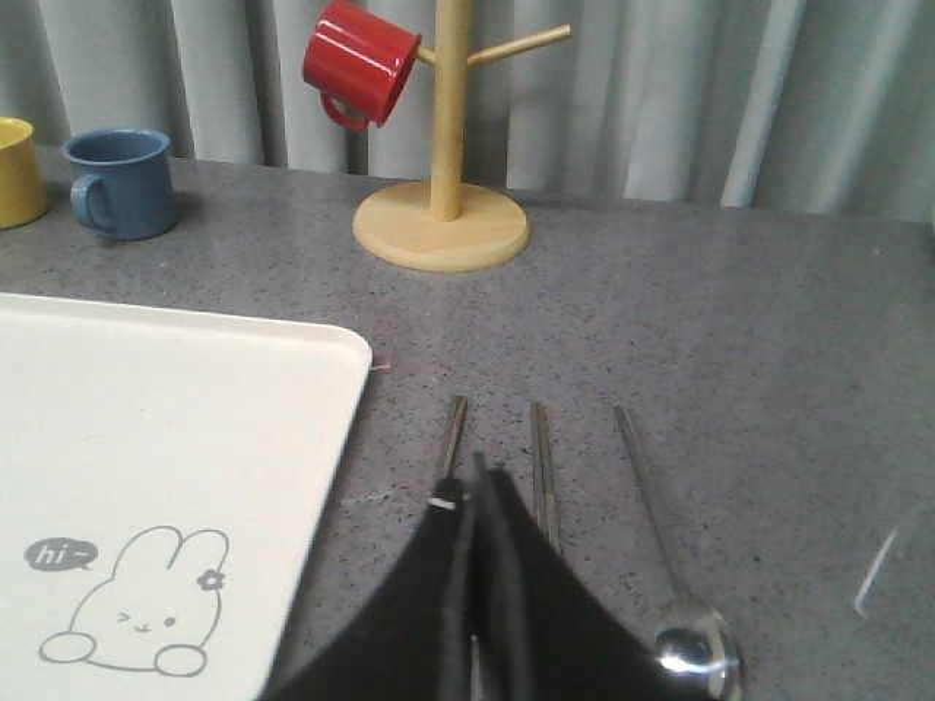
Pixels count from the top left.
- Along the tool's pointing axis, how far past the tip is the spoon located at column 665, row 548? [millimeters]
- about 194 mm
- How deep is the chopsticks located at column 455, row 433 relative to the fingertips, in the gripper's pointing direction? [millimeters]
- about 261 mm
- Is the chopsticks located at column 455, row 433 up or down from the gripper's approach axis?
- down
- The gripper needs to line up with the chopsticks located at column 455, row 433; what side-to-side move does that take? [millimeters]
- 9 mm left
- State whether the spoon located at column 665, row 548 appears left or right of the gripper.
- right
